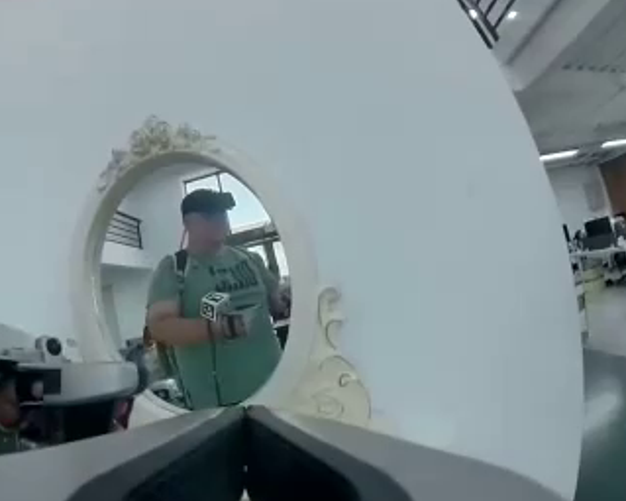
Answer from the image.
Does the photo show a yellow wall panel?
No
